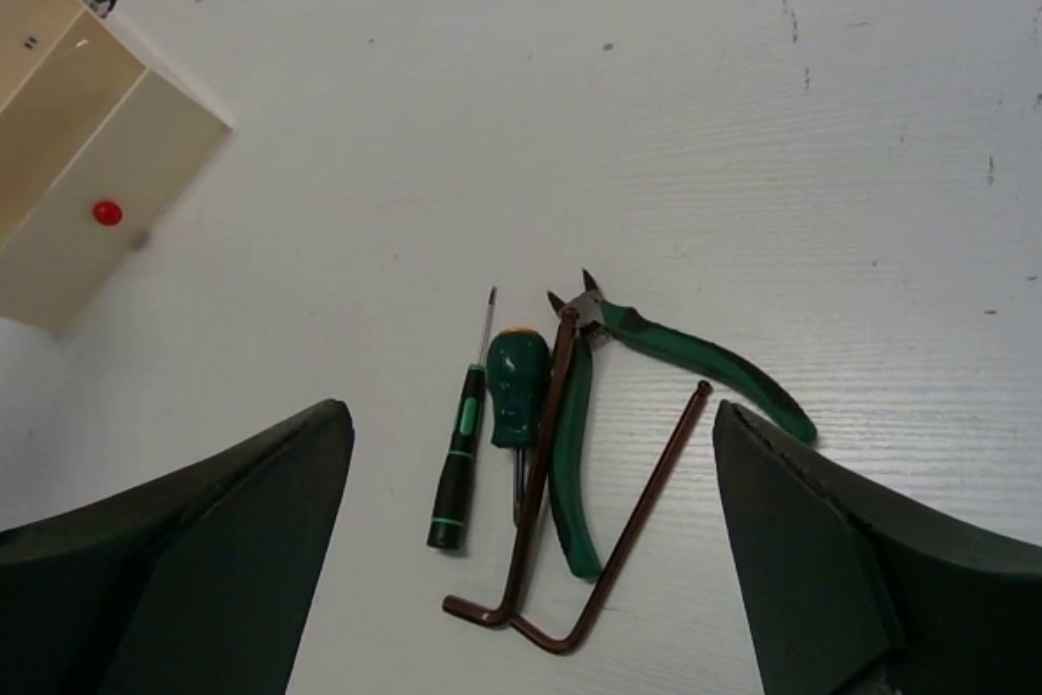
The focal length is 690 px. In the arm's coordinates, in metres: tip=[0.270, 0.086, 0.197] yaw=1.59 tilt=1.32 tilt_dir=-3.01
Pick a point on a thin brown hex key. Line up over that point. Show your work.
Thin brown hex key: at (557, 646)
Where the gripper would land: (717, 532)
Gap right in the image ≈ -0.076 m
Gap up in the image ≈ -0.048 m
Image right, in the arm's axes = (cos(yaw), sin(yaw)) = (cos(1.59), sin(1.59)) = (-0.019, 1.000)
Image up, in the arm's axes = (-sin(yaw), cos(yaw)) = (-1.000, -0.019)
Move = gap right * image right + gap up * image up = -0.076 * (-0.019, 1.000) + (-0.048) * (-1.000, -0.019) = (0.049, -0.075) m
Goal = tip + move = (0.270, 0.086) + (0.049, -0.075) = (0.319, 0.011) m
Length of the move = sqrt(0.049^2 + (-0.075)^2) = 0.090 m
Already lined up (within 0.02 m)? 0.090 >= 0.02, so no
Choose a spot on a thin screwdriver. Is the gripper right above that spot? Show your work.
Thin screwdriver: at (457, 480)
Where the gripper would land: (717, 532)
Gap right in the image ≈ -0.127 m
Gap up in the image ≈ 0.030 m
Image right, in the arm's axes = (cos(yaw), sin(yaw)) = (cos(1.59), sin(1.59)) = (-0.019, 1.000)
Image up, in the arm's axes = (-sin(yaw), cos(yaw)) = (-1.000, -0.019)
Move = gap right * image right + gap up * image up = -0.127 * (-0.019, 1.000) + 0.030 * (-1.000, -0.019) = (-0.028, -0.128) m
Goal = tip + move = (0.270, 0.086) + (-0.028, -0.128) = (0.242, -0.042) m
Length of the move = sqrt((-0.028)^2 + (-0.128)^2) = 0.131 m
Lined up (within 0.02 m)? 0.131 >= 0.02, so no
